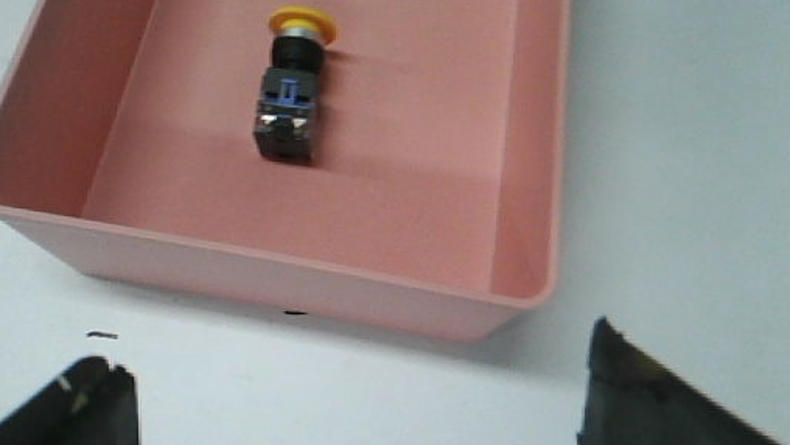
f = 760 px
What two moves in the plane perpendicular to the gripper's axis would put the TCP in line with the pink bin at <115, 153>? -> left by 0.128 m, then down by 0.054 m
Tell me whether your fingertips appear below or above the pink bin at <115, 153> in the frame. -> below
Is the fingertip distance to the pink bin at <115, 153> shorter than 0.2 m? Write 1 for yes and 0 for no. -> 0
